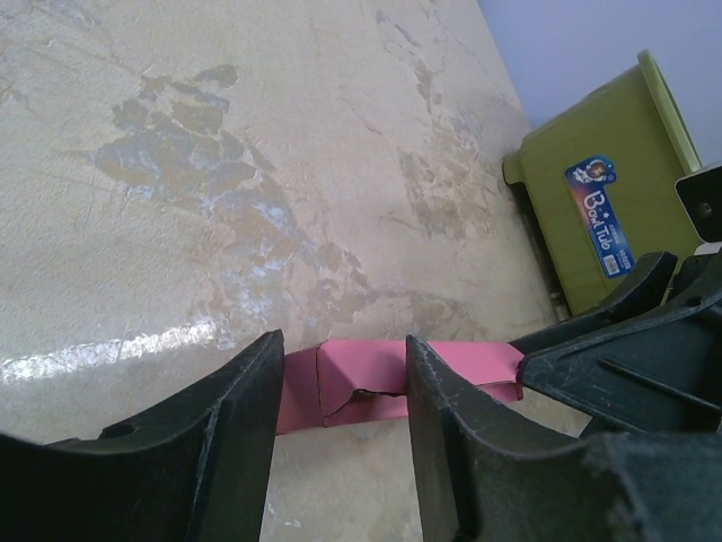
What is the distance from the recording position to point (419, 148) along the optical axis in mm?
396

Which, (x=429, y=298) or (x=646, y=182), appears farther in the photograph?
(x=646, y=182)

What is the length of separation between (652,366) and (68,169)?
0.263m

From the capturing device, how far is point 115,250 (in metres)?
0.182

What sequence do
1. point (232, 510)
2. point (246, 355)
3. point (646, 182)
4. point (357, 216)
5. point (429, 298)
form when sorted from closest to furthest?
point (232, 510) < point (246, 355) < point (357, 216) < point (429, 298) < point (646, 182)

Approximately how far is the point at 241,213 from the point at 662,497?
0.745 feet

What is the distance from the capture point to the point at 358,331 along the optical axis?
0.871ft

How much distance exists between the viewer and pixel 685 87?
587 millimetres

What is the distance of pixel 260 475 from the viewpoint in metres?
0.113

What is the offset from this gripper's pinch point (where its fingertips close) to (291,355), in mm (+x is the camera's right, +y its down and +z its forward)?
(-18, 3, 4)

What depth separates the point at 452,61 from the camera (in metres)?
0.531

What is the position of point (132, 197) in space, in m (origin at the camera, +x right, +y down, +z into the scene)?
(-0.105, -0.035, 0.195)

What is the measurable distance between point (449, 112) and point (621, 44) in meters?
0.357

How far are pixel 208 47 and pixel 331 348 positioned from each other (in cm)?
21.2

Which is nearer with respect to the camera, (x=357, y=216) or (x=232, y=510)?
(x=232, y=510)

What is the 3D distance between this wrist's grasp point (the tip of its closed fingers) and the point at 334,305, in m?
0.111

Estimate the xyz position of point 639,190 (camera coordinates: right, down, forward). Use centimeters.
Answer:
(25.3, -7.9, 40.8)

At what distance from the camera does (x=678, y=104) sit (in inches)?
23.37

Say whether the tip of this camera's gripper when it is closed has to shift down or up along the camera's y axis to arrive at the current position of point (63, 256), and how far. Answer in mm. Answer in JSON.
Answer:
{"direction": "up", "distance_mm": 31}

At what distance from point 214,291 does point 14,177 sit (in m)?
0.088

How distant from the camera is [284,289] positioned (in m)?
0.237

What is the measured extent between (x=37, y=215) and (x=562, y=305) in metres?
0.495

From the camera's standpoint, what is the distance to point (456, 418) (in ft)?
0.265

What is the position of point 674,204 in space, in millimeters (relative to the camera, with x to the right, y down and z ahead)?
(273, -62, 388)

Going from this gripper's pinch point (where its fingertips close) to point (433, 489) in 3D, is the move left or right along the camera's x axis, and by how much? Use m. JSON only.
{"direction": "right", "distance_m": 0.022}

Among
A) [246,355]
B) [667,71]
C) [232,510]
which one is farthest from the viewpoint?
[667,71]

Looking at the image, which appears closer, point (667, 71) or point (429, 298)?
point (429, 298)
